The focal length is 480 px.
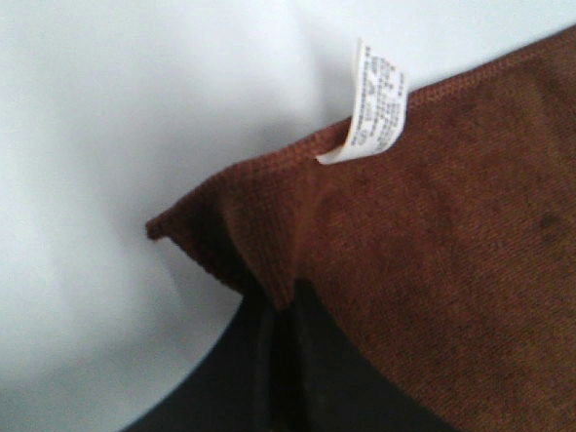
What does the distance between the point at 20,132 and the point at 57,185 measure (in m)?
0.018

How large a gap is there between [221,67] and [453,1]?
0.284 feet

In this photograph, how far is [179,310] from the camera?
0.139 meters

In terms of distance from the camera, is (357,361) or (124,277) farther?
(124,277)

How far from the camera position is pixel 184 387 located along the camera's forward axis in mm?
74

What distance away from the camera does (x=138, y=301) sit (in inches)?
5.40

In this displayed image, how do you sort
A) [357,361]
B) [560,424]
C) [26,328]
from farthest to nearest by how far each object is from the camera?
1. [560,424]
2. [26,328]
3. [357,361]

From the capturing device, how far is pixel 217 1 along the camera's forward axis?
151mm

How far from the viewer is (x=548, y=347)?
0.537 ft

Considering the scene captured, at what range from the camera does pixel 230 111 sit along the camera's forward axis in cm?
14.7

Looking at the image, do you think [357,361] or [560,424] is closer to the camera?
[357,361]

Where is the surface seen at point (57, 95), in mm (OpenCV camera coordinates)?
(-67, -35, 138)

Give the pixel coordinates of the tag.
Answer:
(373, 103)

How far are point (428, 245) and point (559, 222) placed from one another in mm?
53

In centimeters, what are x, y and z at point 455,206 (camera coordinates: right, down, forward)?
(5.7, -0.3, 16.7)

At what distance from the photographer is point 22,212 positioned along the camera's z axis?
0.134 metres

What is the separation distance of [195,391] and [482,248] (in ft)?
0.405

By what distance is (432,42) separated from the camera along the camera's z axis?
16.5 cm
